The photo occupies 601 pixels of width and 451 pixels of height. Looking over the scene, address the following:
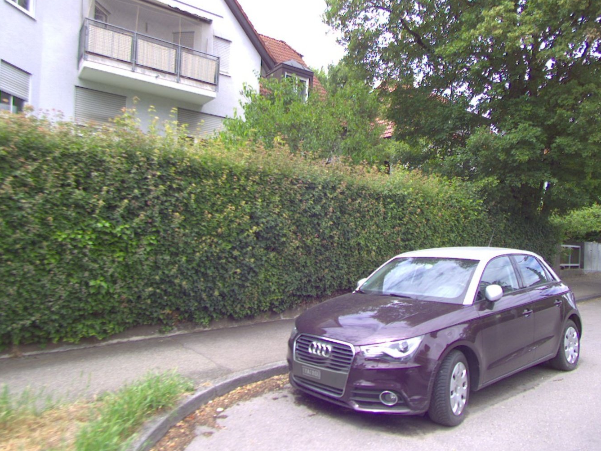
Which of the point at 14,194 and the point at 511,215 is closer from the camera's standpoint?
the point at 14,194

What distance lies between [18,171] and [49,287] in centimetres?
123

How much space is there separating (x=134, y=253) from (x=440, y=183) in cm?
725

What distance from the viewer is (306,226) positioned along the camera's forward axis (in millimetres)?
7207

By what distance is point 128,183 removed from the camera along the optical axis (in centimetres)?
543

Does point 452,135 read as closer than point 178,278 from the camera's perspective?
No

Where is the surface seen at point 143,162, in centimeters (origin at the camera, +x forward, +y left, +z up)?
(555, 196, 75)

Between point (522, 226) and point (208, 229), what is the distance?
9.68m

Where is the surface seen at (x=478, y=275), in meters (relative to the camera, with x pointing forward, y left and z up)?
(4.21, -1.68, -0.45)

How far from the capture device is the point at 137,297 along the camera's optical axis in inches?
219

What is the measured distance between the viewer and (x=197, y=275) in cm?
603

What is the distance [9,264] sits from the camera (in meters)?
4.60

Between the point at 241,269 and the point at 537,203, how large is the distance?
11.9 metres

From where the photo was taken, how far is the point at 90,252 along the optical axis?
510 centimetres

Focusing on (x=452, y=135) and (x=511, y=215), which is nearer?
(x=511, y=215)

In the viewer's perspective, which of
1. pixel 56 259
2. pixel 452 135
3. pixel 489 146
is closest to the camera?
pixel 56 259

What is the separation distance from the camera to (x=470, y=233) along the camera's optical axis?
10.5m

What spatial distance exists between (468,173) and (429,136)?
3417mm

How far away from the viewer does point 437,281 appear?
5455 millimetres

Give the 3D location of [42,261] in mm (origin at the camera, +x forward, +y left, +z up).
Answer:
(4827, 2791, -375)

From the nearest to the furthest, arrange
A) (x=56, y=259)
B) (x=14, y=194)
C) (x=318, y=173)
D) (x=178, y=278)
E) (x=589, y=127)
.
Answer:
1. (x=14, y=194)
2. (x=56, y=259)
3. (x=178, y=278)
4. (x=318, y=173)
5. (x=589, y=127)

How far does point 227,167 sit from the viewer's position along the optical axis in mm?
6370

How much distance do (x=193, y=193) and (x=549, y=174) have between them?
29.2 ft
